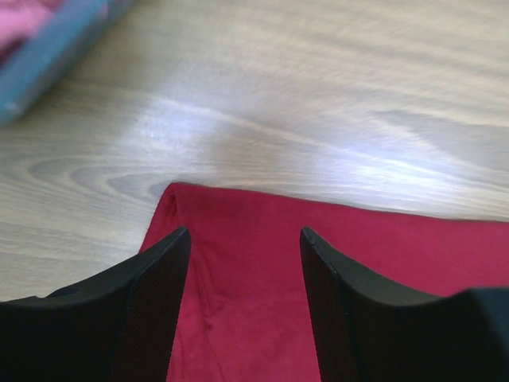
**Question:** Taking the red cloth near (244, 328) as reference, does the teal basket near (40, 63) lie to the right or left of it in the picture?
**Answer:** left

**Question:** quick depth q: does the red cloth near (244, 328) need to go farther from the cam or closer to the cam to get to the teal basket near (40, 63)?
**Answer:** closer

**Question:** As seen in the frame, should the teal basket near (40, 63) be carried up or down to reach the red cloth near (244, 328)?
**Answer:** down

